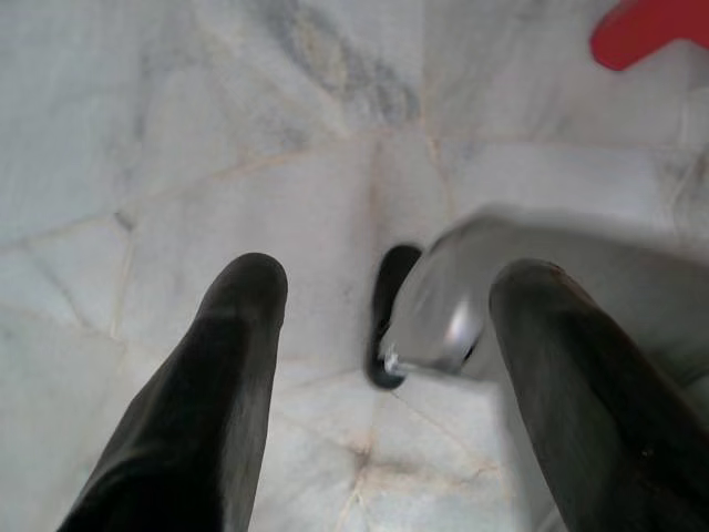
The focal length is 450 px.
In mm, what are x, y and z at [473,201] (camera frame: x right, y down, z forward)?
(159, -86, 627)

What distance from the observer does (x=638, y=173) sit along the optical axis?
2.092ft

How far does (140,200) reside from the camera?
2.033ft

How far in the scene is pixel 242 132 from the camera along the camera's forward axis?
2.026ft

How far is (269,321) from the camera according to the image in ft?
0.288

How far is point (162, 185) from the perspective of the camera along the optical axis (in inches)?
24.37

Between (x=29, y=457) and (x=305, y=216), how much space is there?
519 mm

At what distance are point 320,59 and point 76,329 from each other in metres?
0.507

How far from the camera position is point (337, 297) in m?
0.625

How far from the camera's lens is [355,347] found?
0.627 meters

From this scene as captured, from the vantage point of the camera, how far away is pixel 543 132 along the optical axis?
0.629 m

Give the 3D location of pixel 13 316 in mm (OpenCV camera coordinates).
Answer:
(-485, 76, 624)

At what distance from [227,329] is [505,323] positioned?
0.191 ft

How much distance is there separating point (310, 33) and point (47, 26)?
0.366 m

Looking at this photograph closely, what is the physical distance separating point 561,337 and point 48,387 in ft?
2.445

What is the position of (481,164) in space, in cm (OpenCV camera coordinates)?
(17.0, -13.7, 62.7)

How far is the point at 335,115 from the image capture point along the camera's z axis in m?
0.619

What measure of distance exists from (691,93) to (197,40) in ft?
2.297
